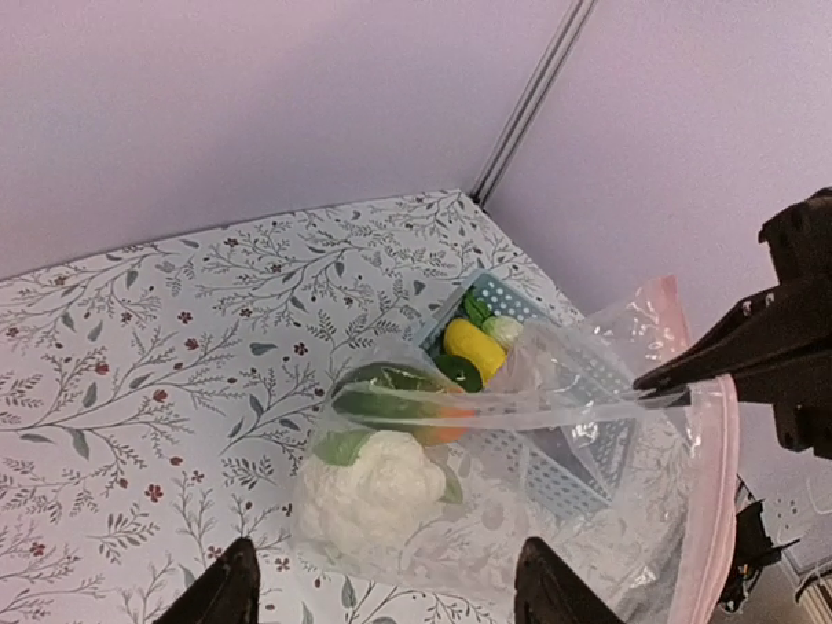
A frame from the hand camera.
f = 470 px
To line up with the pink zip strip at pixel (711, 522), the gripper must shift right.
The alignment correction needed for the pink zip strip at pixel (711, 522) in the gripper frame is 104 mm right and 21 mm down.
